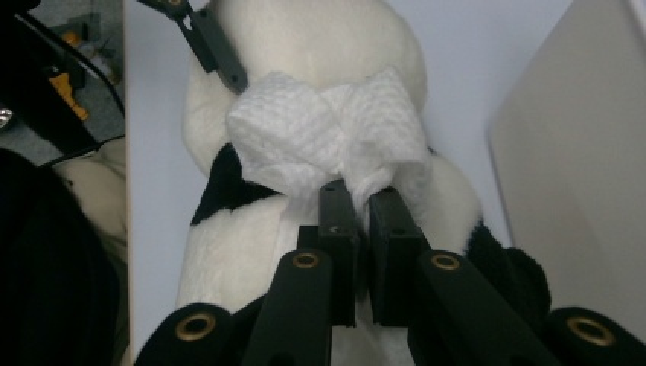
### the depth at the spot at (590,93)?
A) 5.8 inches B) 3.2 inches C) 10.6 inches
A) 5.8 inches

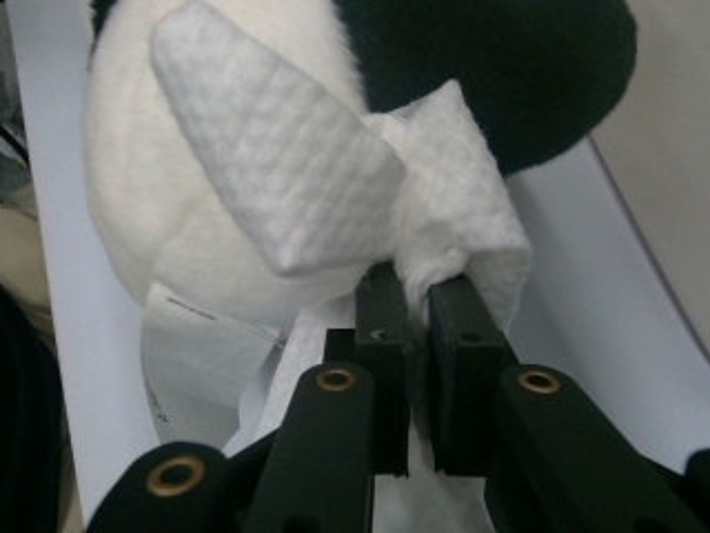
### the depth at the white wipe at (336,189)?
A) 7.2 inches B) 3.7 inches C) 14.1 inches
B) 3.7 inches

